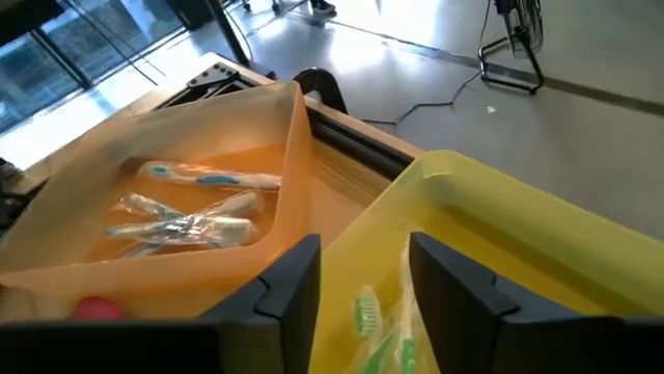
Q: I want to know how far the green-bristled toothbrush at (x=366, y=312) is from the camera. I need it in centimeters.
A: It's about 21.3 centimeters away.
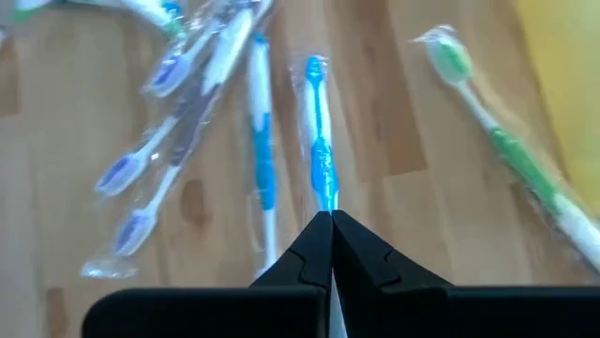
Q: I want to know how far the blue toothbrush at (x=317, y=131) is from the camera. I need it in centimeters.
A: It's about 19.0 centimeters away.
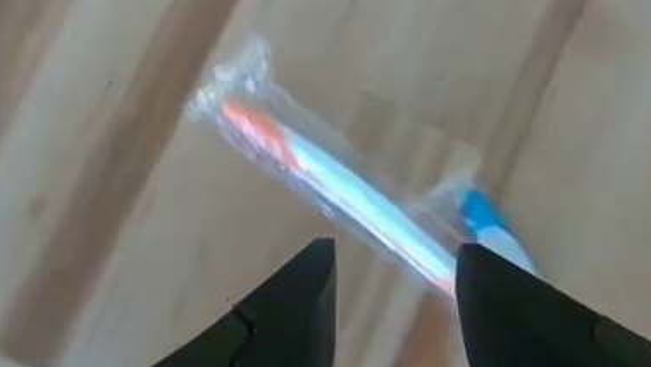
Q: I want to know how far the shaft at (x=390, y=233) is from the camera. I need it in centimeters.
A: It's about 16.3 centimeters away.
